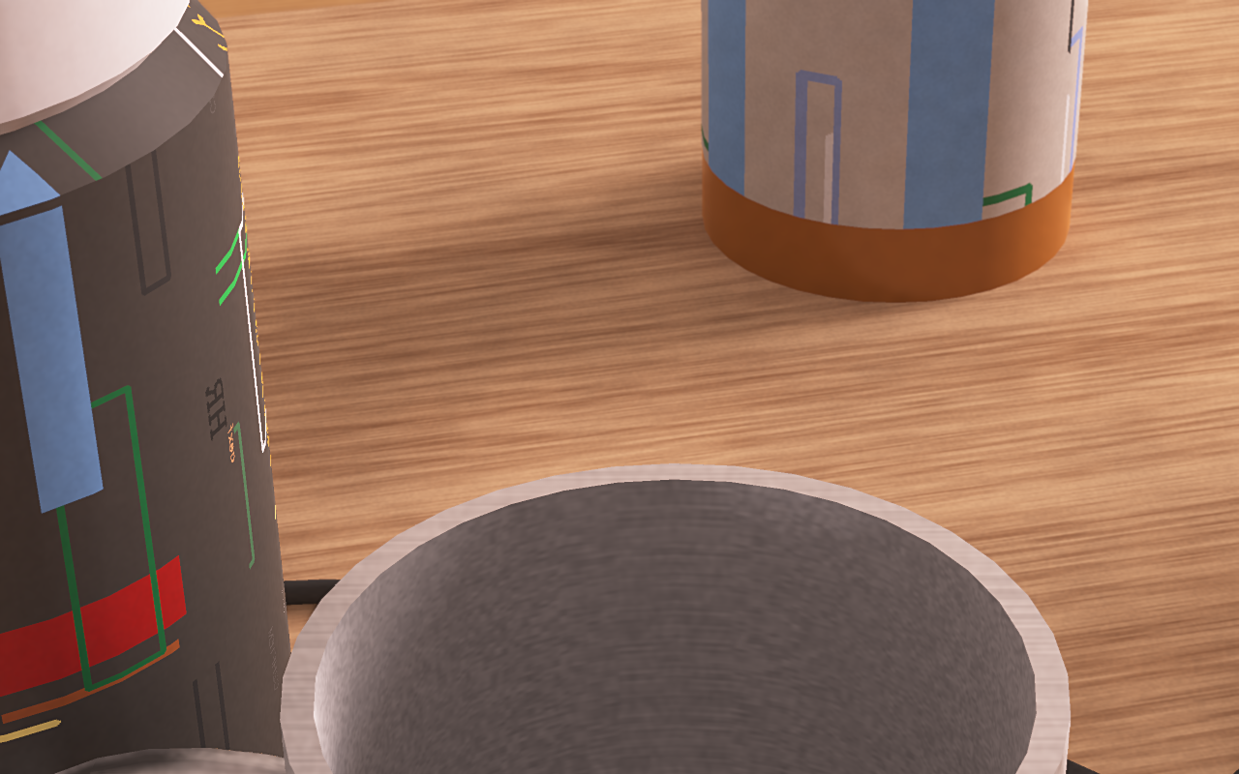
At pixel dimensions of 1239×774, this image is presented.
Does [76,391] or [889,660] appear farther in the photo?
[889,660]

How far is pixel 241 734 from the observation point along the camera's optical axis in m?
0.273

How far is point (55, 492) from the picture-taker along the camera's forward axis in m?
0.240

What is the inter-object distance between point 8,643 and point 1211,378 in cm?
25.3

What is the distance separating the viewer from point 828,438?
16.78 inches

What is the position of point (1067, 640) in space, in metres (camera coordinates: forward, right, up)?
(0.378, 0.065, -0.037)

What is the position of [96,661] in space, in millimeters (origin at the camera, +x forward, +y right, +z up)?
(251, -51, -27)

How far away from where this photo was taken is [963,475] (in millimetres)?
416

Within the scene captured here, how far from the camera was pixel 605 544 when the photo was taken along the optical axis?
0.874ft

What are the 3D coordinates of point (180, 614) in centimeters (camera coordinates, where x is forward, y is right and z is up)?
(25.7, -4.4, -2.3)

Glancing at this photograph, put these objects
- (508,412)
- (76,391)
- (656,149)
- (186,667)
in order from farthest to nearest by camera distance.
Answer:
(656,149)
(508,412)
(186,667)
(76,391)

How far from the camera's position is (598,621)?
271mm

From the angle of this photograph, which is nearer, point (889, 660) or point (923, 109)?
point (889, 660)

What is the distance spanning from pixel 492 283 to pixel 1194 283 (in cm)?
12.8

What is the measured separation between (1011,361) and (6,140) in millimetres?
252

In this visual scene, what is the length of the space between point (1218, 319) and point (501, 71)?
17.3cm

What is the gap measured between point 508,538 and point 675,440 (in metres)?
0.166

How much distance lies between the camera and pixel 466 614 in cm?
26.3

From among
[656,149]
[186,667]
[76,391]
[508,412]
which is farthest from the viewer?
[656,149]

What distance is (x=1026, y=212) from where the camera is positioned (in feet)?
1.525

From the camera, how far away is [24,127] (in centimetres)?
22.8

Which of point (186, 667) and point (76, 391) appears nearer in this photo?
point (76, 391)

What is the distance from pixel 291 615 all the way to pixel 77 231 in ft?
0.537
